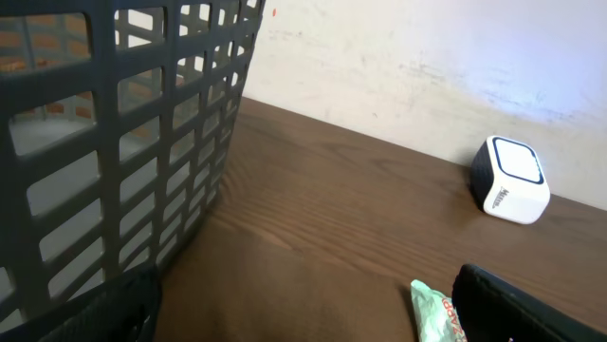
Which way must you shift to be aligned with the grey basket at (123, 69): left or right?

Left

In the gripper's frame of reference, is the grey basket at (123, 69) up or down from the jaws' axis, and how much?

Up 2.2 in

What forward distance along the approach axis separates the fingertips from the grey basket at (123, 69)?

1.7 in

